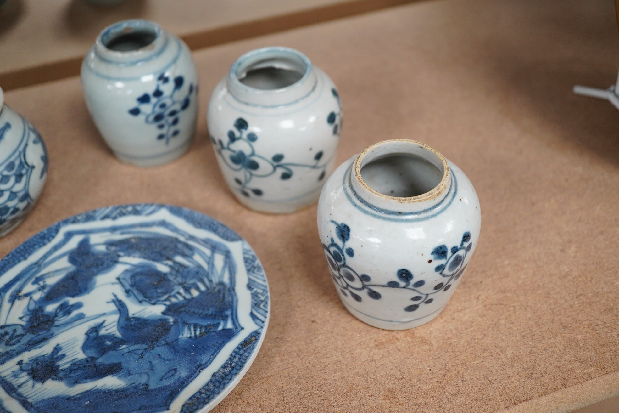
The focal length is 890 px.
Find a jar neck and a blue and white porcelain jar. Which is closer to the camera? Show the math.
Jar neck: at (400, 176), depth ~ 43.5 cm
Blue and white porcelain jar: at (397, 232), depth ~ 38.8 cm
Compare the depths: 38.8 < 43.5
Answer: blue and white porcelain jar
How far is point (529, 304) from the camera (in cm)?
45.2
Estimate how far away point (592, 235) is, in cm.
48.2
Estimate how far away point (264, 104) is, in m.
0.457
